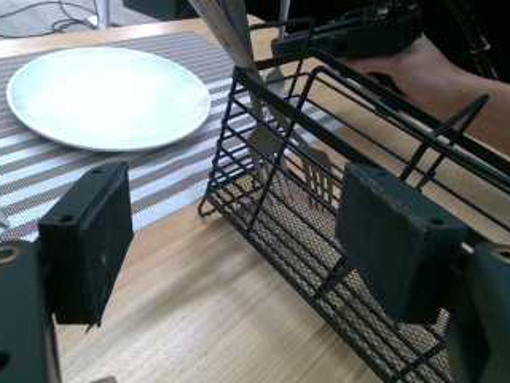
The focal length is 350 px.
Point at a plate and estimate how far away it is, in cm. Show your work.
Position in the image: (107, 99)
Edges: (7, 99), (209, 99)
Apparent size = 209 - 7 = 202 px
Physical size ~ 19.5 cm
Distance from the camera = focal length * physical size / apparent size = 350 * 19.5 / 202 = 33.8 cm
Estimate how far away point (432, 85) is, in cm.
32.4
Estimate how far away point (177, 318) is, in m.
0.216
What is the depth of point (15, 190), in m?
0.264
